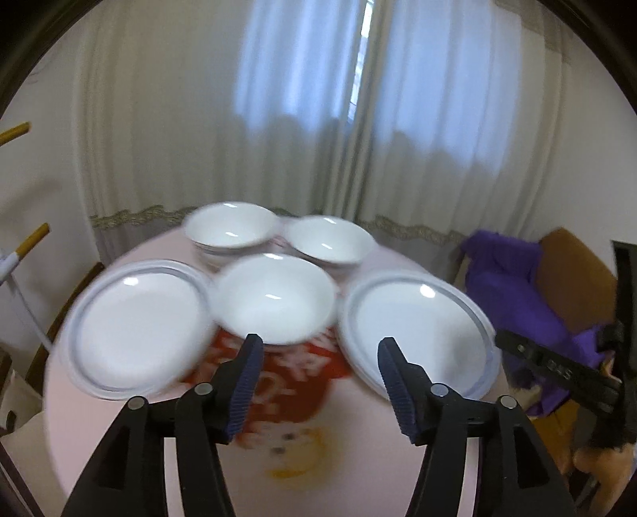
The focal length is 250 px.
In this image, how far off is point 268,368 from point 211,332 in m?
0.074

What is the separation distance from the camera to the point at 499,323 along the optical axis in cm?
84.3

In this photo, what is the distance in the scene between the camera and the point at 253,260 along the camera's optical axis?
27.4cm

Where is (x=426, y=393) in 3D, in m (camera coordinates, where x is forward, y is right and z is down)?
(0.070, 0.036, 0.037)

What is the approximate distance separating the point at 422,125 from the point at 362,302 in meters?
0.930

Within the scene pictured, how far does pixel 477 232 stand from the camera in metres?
1.048

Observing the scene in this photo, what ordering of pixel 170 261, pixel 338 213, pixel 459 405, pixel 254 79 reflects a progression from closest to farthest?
pixel 459 405 → pixel 170 261 → pixel 254 79 → pixel 338 213

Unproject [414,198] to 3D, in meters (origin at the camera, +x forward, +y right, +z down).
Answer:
(1.038, 0.451, -0.373)

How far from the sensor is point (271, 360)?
244 mm

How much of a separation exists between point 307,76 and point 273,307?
0.885m

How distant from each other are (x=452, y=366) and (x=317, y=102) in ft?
3.053

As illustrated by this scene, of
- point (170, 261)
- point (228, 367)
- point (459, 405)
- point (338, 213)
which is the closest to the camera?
point (459, 405)

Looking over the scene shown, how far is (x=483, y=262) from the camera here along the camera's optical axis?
3.358 ft

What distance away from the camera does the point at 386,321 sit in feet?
0.953

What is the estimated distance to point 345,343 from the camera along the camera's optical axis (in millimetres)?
244

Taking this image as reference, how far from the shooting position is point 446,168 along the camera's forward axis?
93.6cm

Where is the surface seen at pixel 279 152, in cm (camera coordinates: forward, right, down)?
(88.3, -14.2, -50.0)

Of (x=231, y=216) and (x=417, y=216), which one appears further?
(x=417, y=216)

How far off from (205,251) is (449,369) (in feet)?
1.060

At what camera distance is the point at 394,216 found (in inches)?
43.55

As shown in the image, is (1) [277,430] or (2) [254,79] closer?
(1) [277,430]

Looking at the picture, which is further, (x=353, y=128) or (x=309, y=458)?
(x=353, y=128)

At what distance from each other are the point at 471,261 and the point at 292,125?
40.15 inches
